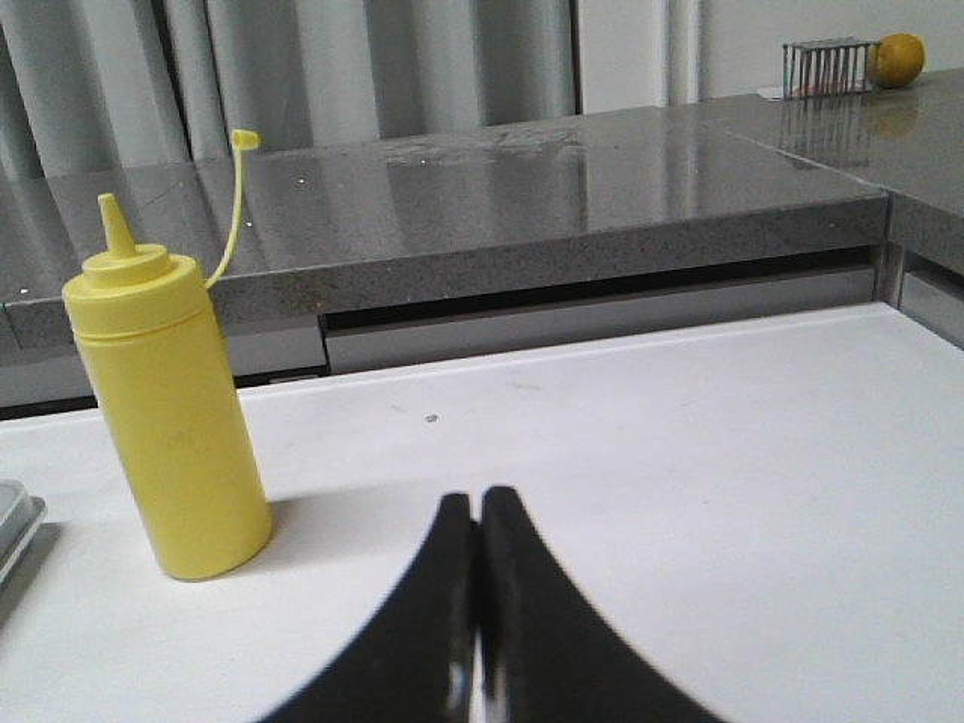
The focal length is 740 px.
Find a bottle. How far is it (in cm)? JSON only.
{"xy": [148, 338], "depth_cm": 33.7}
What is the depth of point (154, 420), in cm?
35.3
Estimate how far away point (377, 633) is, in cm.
7.5
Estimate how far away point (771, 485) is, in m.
0.42
